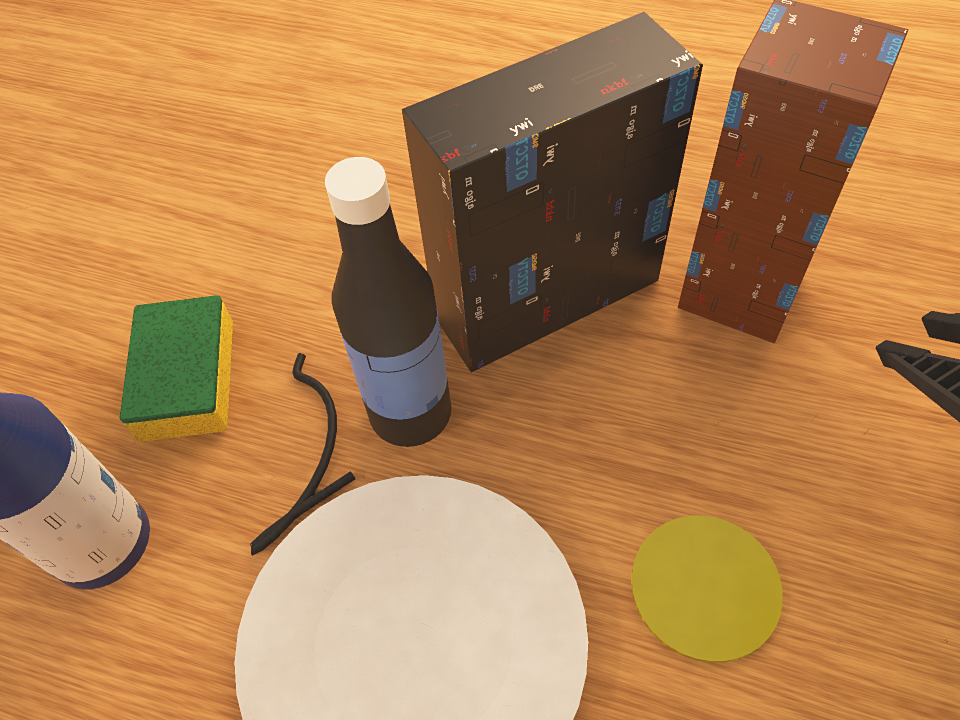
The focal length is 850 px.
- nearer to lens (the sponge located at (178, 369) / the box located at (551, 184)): box
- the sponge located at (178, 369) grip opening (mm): 70
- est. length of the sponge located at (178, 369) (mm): 104
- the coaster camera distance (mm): 527
